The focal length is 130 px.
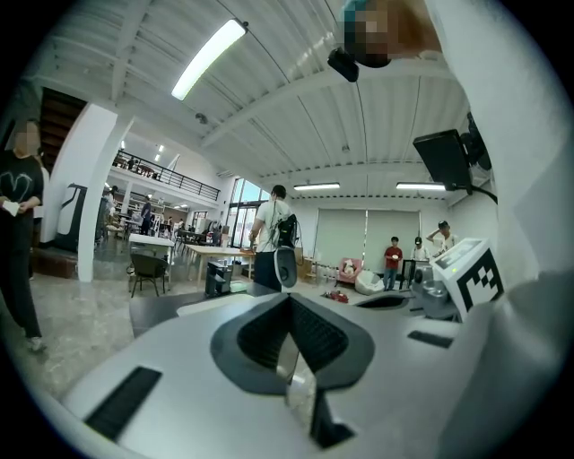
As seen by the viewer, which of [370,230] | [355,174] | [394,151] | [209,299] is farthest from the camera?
[370,230]

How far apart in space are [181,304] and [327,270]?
354.0 centimetres

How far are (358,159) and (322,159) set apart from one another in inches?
26.06

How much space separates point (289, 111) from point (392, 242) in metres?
3.455

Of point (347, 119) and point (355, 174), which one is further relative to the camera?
point (355, 174)

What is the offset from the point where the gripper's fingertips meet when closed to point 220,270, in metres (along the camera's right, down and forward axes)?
(-0.359, 0.160, 0.524)

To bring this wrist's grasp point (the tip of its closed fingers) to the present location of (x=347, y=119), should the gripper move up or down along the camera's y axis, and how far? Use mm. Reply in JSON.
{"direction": "up", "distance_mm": 1440}

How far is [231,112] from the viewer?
1.403 m

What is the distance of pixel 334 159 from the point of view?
7.443 feet

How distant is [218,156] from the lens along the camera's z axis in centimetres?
227.1

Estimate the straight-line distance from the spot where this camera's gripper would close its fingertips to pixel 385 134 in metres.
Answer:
2.310

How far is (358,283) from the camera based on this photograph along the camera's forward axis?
2.887 meters

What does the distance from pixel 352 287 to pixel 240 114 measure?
4166 millimetres

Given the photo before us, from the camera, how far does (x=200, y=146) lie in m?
1.918

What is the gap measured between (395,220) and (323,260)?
86.80 inches

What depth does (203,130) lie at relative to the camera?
5.541 feet

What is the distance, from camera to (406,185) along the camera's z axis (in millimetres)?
1954

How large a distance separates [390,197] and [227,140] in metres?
3.948

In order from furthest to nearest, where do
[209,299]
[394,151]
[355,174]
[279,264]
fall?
[355,174], [394,151], [279,264], [209,299]

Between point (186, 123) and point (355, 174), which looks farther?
point (355, 174)

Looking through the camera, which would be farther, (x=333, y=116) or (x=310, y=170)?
(x=310, y=170)

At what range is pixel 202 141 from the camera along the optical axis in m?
1.888

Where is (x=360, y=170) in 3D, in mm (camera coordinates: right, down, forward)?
(1336, -1088, 2235)

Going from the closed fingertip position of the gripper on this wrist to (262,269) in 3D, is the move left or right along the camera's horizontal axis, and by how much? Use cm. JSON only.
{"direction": "left", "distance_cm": 28.2}

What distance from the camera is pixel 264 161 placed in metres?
2.639

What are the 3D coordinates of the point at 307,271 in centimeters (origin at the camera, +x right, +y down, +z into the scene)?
(50.0, 114.3, 351.4)

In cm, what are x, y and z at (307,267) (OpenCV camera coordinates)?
(50.1, 104.8, 353.6)
